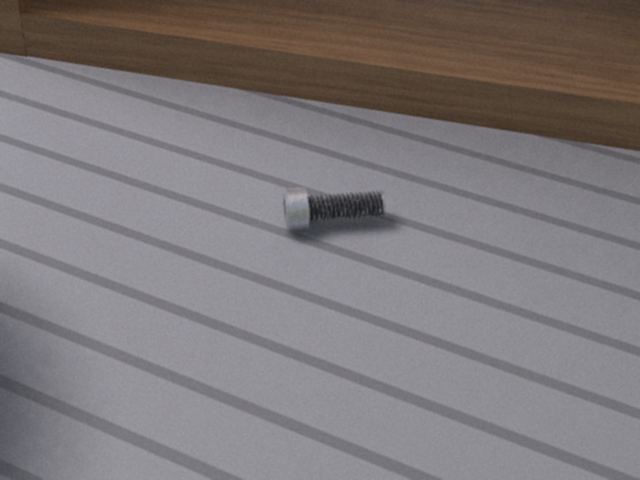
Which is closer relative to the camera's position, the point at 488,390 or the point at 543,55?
the point at 488,390

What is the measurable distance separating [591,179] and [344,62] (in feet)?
0.293

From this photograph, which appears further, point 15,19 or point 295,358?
point 15,19

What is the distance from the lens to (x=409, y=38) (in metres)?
0.403

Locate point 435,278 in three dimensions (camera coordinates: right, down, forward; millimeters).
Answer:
(32, 11, 328)

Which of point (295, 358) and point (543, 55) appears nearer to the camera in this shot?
point (295, 358)

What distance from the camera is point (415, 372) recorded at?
298mm

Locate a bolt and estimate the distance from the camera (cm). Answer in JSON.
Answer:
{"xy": [328, 206], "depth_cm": 34.1}

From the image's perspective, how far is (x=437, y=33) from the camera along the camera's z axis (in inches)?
16.00

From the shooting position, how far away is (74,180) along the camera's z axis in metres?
0.364

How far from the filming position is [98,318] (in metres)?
0.313

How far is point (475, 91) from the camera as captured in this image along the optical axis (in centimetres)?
38.4

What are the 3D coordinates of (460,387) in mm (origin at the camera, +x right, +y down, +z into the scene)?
(35, 37, 294)

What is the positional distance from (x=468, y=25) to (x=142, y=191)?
13.2cm

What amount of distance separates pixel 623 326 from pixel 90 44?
8.36 inches

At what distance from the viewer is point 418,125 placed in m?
0.391

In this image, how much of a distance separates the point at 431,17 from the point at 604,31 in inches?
2.36

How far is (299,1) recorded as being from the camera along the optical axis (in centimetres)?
42.5
